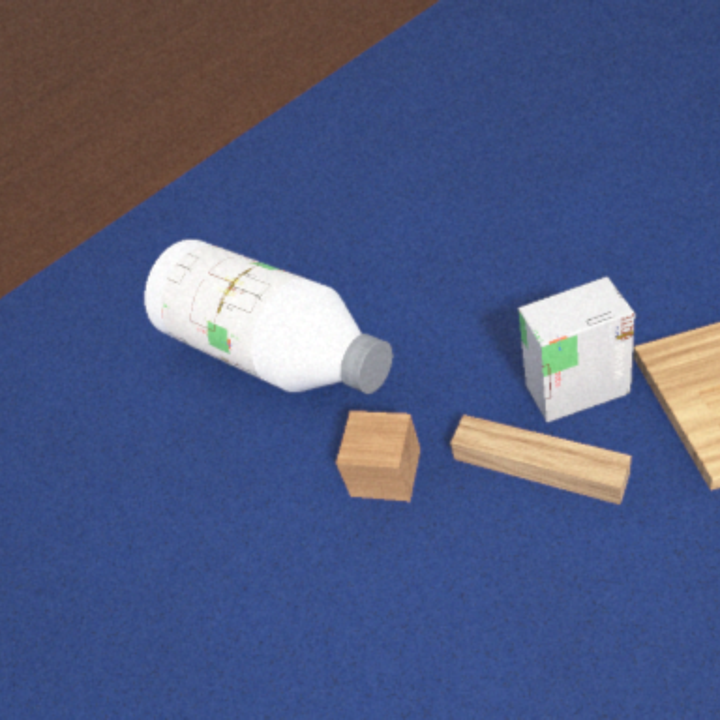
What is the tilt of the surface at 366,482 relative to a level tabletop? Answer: Approx. 90°.
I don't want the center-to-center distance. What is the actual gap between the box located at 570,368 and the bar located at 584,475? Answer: Approx. 0.017 m.
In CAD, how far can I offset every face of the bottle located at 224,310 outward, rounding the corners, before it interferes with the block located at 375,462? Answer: Approx. 0.016 m.
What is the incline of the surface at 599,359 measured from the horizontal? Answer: Approx. 90°.
